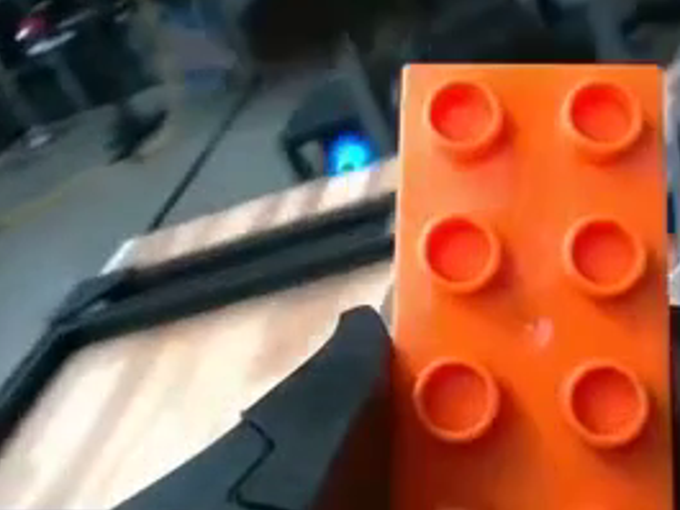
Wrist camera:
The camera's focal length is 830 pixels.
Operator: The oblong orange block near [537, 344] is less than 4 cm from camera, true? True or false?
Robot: false
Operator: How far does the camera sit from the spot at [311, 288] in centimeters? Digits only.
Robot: 61.1
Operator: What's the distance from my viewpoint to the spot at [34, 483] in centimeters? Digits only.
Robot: 53.9
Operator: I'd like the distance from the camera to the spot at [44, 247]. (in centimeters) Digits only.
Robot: 391.9
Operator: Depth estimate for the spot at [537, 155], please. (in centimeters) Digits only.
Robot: 9.3
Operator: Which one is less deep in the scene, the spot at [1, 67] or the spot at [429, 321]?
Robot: spot at [429, 321]
